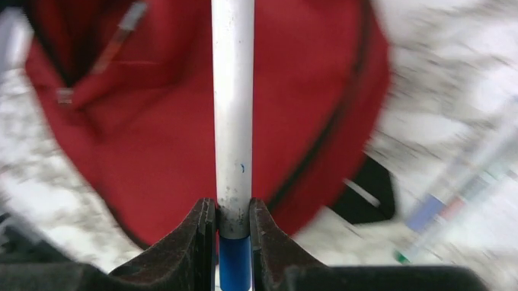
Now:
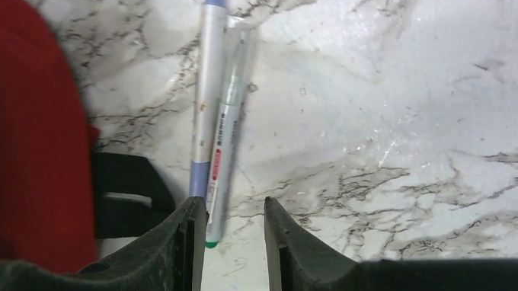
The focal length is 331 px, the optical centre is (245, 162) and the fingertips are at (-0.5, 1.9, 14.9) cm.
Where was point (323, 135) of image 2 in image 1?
out of view
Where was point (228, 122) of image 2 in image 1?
[481, 186]
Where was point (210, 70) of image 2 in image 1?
[495, 151]
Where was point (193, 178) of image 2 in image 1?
[425, 208]
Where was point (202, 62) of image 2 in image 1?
[487, 140]
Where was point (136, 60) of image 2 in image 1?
[432, 112]
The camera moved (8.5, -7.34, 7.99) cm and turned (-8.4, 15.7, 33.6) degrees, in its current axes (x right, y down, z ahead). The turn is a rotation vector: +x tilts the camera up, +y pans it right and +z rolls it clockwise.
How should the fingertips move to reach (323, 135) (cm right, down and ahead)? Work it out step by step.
In image 1: out of view, so can't triangulate
Estimated depth ≈ 19.0 cm
Right of the camera = (x − centre x) × depth / focal length = (323 − 245) × 19.0 / 331 = 4.5 cm
Down from the camera = (y − centre y) × depth / focal length = (135 − 162) × 19.0 / 331 = -1.5 cm
From the fingertips = (right, down, depth) − fingertips = (4.5, -1.5, 19.0) − (-0.5, 1.9, 14.9) = (5.0, -3.4, 4.1) cm
Is that point where the fingertips would close? no
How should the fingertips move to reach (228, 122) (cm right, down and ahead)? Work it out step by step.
In image 1: (481, 186)
Lens distortion: small
Corrected for the turn = (481, 186) rotated by (8.4, -15.7, -33.6) degrees = (337, 44)
Disparity in x = 337 − 228 = 109 px
Pixels from centre = 337 − 245 = 92 px
Depth = (focal length × move right − pixels from centre × move ahead) / disparity = (331 × 8.5 − 92 × 7.99) / 109 = (2813.5 − 735.08) / 109 = 2078.42 / 109 = 19.1 cm
Right of the camera = (x − centre x) × depth / focal length = (228 − 245) × 19.1 / 331 = -1.0 cm
Down from the camera = (y − centre y) × depth / focal length = (122 − 162) × 19.1 / 331 = -2.3 cm
From the fingertips = (right, down, depth) − fingertips = (-1.0, -2.3, 19.1) − (-0.5, 1.9, 14.9) = (-0.5, -4.2, 4.2) cm
Is that point where the fingertips would close? no
